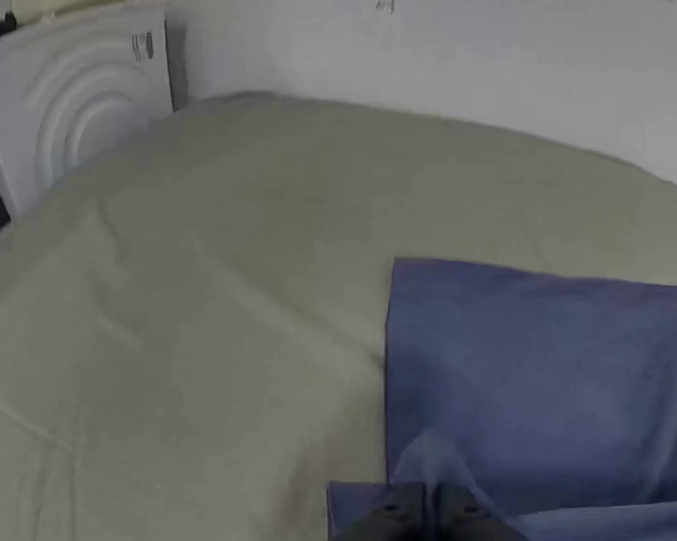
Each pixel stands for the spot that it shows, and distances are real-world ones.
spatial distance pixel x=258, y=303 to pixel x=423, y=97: 79.0 centimeters
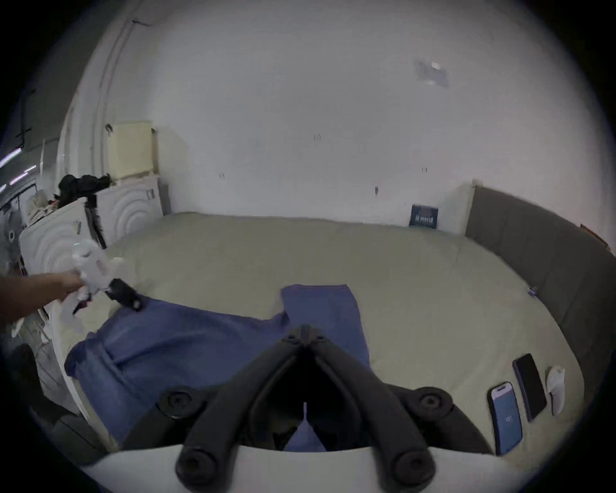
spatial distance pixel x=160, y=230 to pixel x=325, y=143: 106.4 centimeters
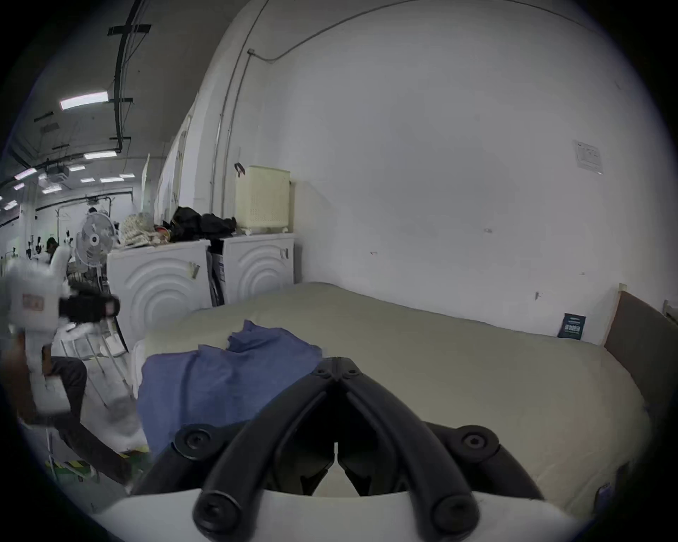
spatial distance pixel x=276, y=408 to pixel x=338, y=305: 98.5 centimeters
